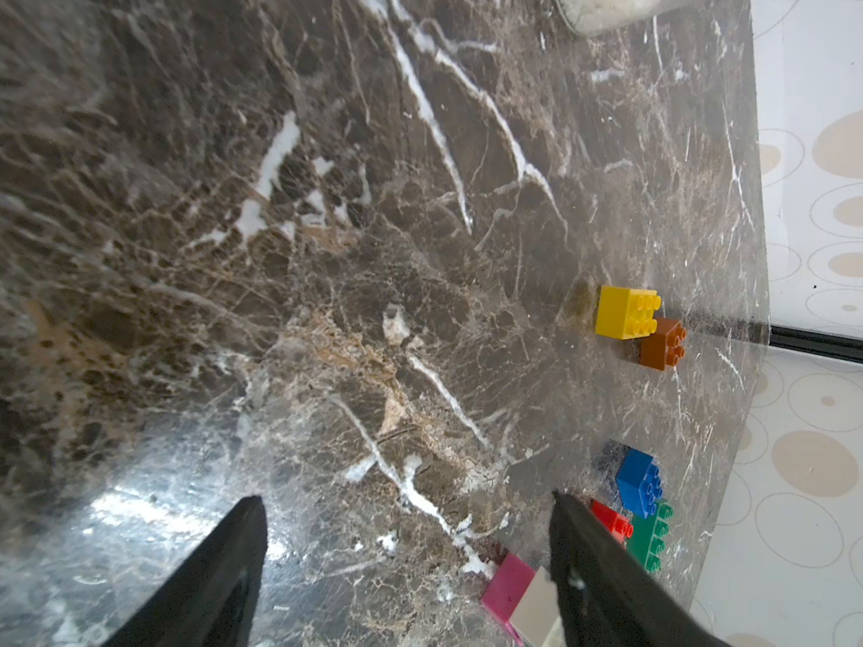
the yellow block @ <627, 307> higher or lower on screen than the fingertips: Higher.
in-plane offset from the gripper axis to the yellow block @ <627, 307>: Right 14.6cm, down 3.4cm.
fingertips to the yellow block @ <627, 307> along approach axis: 16.4cm.
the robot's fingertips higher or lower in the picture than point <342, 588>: Higher.
